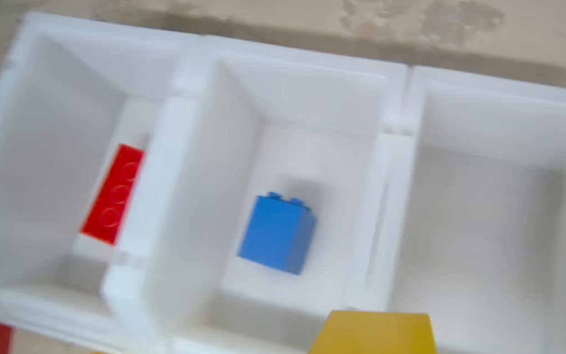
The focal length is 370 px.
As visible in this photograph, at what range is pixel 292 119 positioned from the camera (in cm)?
28.1

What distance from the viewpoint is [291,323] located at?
0.816ft

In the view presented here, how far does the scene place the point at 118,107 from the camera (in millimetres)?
340

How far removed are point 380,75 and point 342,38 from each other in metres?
0.12

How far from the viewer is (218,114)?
0.24 metres

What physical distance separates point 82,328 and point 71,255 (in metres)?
0.08

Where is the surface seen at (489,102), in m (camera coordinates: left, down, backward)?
(-0.107, -0.037, -0.179)

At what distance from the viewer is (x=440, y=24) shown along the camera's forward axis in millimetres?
281

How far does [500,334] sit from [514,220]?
0.230ft

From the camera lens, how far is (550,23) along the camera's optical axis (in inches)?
9.98

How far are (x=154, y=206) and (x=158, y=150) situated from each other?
3.0cm

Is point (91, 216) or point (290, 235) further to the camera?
point (91, 216)

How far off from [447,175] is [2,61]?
395 millimetres

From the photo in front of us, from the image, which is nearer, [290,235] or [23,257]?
[290,235]

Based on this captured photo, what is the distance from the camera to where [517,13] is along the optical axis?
26.4cm

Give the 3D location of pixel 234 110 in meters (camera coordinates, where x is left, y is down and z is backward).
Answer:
(0.027, -0.039, -0.258)

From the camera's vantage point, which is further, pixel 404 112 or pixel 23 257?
pixel 23 257

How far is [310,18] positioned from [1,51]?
0.28m

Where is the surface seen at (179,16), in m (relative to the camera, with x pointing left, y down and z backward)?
(0.082, -0.126, -0.360)

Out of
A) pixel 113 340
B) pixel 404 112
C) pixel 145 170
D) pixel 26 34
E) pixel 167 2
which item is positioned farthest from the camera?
pixel 167 2

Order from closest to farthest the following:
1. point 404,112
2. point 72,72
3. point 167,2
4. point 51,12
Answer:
1. point 404,112
2. point 72,72
3. point 167,2
4. point 51,12

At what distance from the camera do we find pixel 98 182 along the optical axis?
1.083ft

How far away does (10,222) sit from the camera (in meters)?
0.28
